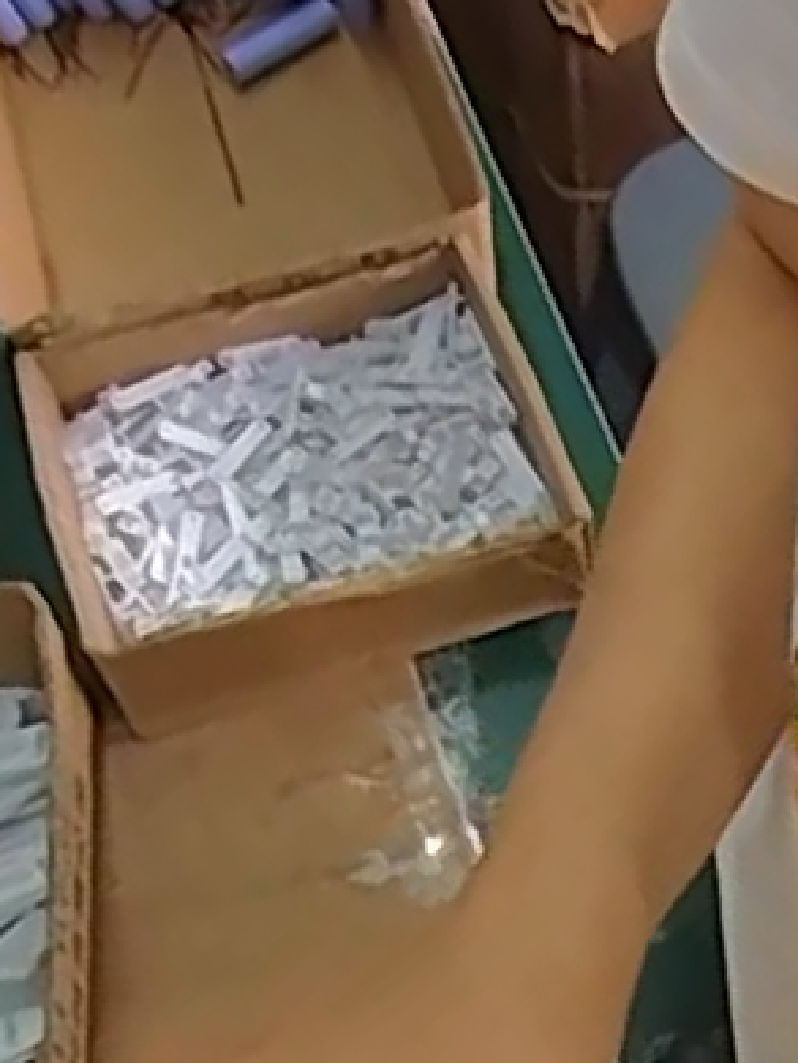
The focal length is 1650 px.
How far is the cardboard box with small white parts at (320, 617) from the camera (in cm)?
72.5
